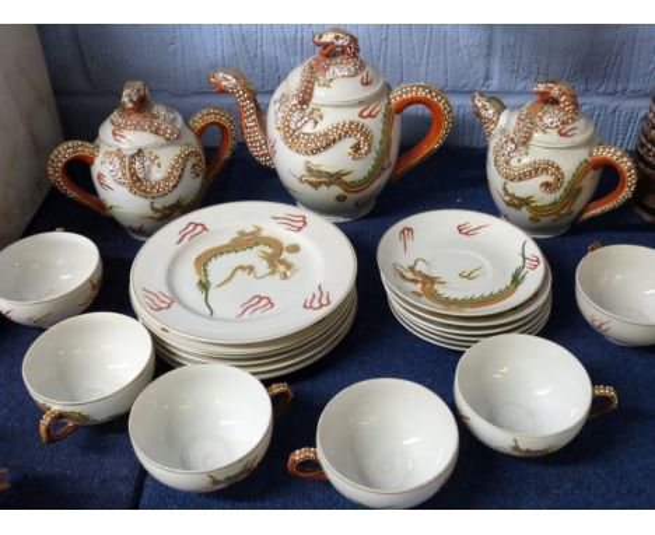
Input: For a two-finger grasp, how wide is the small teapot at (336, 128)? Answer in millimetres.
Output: 205mm
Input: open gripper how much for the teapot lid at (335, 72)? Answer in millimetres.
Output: 78mm
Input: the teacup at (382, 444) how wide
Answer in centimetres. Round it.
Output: 10cm
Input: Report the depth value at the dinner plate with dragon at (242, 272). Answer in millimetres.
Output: 968mm
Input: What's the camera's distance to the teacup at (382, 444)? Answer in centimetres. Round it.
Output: 86cm
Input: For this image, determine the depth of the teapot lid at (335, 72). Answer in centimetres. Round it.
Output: 99cm
